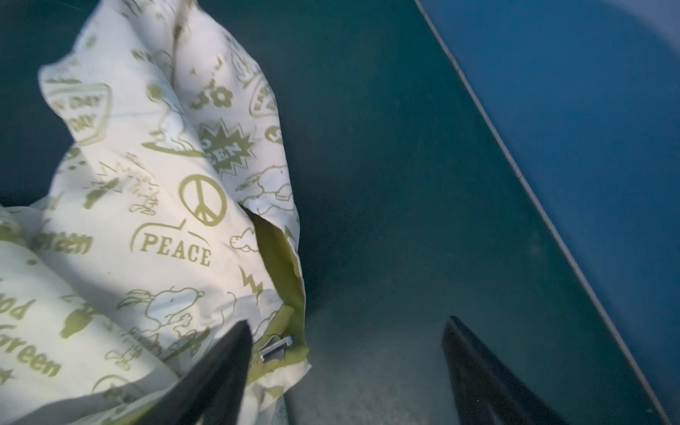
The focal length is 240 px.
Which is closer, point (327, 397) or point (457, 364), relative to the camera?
point (457, 364)

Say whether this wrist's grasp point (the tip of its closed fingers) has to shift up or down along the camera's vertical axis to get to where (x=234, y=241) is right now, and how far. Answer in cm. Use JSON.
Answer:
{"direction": "up", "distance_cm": 2.3}

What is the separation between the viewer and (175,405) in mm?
64

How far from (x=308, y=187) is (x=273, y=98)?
0.263ft

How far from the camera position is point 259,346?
0.444 feet

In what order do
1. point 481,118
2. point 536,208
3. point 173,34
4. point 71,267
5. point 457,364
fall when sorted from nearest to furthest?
point 457,364 < point 71,267 < point 173,34 < point 536,208 < point 481,118

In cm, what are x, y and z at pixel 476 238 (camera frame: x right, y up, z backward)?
(12.3, -3.7, -21.7)

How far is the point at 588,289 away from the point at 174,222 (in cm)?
34.3

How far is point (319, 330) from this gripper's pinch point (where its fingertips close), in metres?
0.107

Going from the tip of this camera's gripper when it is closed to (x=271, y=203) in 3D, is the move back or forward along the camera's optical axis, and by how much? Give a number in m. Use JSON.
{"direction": "forward", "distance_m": 0.073}

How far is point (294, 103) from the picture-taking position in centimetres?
24.9

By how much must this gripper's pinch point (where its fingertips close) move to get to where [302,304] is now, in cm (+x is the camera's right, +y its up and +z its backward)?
(-2.5, -1.7, -6.4)

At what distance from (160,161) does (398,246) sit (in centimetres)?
18.5

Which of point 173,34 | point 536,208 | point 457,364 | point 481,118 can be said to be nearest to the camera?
point 457,364

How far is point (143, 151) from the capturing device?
0.480ft

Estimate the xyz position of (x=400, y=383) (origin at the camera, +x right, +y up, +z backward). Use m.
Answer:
(0.045, -0.133, -0.180)

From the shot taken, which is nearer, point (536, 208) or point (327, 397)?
point (327, 397)

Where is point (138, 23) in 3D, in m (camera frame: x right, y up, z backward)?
(-0.147, 0.116, -0.171)

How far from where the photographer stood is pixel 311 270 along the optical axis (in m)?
0.201

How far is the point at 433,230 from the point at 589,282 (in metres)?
0.152

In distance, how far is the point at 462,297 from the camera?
0.659ft

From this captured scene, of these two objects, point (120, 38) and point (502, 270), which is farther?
point (502, 270)

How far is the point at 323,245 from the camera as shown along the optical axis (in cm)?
20.8

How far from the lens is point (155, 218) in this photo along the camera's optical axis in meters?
0.162

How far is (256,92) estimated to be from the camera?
203 mm

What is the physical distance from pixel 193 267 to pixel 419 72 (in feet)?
0.917

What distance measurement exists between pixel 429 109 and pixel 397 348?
0.707 ft
